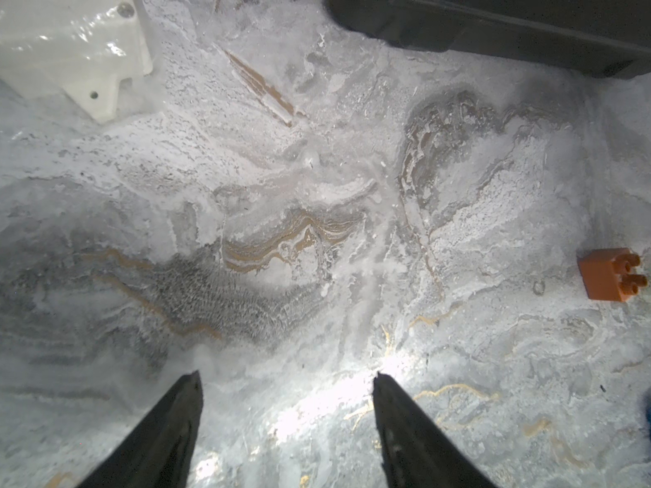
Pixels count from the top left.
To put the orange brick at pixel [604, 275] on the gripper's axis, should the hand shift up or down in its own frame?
Down
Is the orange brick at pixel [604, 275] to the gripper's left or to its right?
Right
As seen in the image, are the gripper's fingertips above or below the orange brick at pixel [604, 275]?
Below
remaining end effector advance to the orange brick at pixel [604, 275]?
Roughly 11.6 cm
